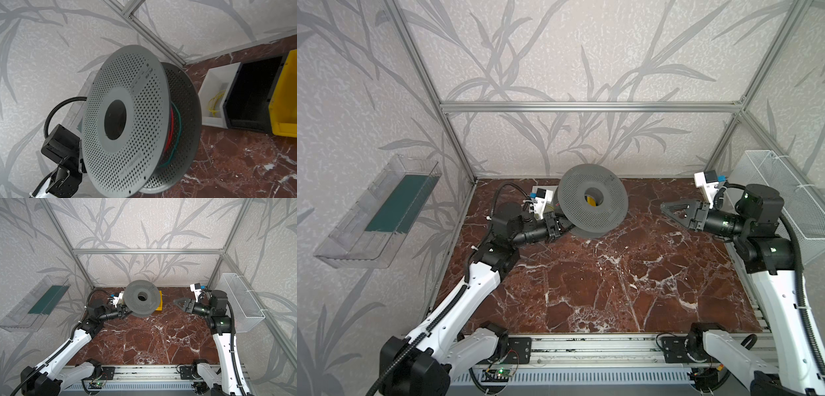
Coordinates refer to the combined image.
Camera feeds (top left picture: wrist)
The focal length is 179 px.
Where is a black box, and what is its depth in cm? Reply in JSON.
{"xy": [251, 104], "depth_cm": 52.4}
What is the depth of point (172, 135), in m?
0.24
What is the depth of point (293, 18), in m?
0.52
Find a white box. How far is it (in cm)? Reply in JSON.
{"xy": [212, 123], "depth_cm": 57.0}
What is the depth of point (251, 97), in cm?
53.3
